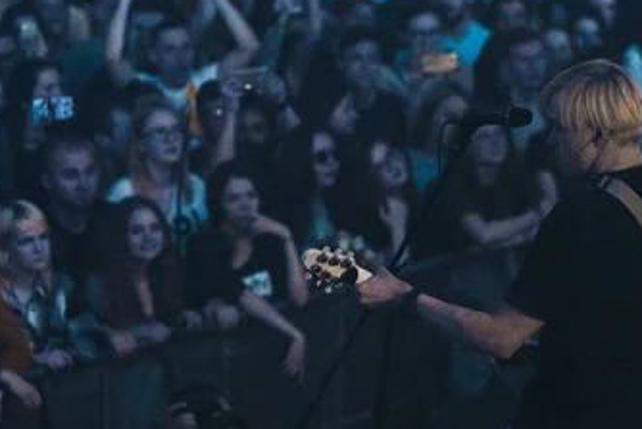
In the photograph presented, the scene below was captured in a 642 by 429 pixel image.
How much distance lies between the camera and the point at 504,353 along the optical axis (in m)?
3.98

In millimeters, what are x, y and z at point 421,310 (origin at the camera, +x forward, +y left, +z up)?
(4078, -254, -242)

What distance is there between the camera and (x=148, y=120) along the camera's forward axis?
6.89 metres

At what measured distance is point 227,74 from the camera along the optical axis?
779 cm

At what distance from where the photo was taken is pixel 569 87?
4.02 metres

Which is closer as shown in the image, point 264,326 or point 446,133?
point 264,326

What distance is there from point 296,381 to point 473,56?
9.66ft

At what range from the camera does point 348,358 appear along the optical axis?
6740 millimetres

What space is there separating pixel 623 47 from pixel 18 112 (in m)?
3.59

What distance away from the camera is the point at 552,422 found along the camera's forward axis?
13.4ft

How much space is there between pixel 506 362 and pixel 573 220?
0.48 metres

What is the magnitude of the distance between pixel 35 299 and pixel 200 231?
721mm

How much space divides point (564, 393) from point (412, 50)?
4.60m

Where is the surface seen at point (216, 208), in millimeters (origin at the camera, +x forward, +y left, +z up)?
(6632, 425, 24)

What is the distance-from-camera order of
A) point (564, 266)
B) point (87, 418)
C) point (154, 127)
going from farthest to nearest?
point (154, 127) > point (87, 418) > point (564, 266)

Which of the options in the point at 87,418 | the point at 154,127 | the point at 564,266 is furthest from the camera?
the point at 154,127

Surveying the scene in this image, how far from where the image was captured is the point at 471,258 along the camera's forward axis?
7.08m

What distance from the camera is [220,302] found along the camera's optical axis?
253 inches

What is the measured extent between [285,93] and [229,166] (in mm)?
1222

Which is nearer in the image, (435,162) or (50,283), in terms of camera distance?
(50,283)

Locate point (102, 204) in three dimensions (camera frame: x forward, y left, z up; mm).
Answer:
(6452, 858, 39)

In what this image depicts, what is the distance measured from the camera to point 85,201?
22.2 ft

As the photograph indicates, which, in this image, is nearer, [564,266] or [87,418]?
[564,266]
